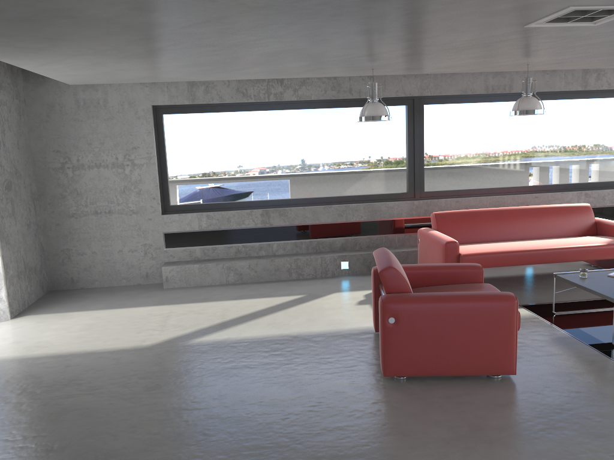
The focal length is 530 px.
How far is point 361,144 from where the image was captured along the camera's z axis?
7.70 m

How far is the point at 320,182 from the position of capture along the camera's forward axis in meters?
7.72

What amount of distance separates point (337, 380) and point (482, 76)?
17.3 ft

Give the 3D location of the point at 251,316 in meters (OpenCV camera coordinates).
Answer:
(-0.61, 0.96, 5.89)

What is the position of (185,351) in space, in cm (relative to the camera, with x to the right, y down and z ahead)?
(-113, 114, 495)

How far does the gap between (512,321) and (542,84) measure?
501cm

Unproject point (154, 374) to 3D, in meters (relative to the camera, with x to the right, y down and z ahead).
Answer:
(-1.28, 1.22, 4.48)

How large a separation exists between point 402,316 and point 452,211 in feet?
11.2

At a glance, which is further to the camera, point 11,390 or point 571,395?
point 11,390

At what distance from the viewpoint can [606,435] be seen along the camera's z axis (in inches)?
130

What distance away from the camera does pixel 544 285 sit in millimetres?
6592

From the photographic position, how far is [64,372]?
461 centimetres

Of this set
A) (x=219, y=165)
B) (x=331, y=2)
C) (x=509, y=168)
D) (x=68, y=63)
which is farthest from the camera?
(x=509, y=168)

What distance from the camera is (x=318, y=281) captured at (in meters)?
7.26

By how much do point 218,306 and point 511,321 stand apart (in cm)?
346

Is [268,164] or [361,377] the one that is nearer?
[361,377]

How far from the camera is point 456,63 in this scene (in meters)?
5.71

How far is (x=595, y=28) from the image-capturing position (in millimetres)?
4071

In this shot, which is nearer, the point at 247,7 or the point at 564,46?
the point at 247,7

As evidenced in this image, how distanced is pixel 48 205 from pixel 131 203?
42.8 inches

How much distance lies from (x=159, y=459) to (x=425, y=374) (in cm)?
204

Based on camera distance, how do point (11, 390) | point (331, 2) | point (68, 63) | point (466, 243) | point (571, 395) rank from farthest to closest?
point (466, 243) → point (68, 63) → point (11, 390) → point (571, 395) → point (331, 2)

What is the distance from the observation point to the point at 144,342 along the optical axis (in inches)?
206
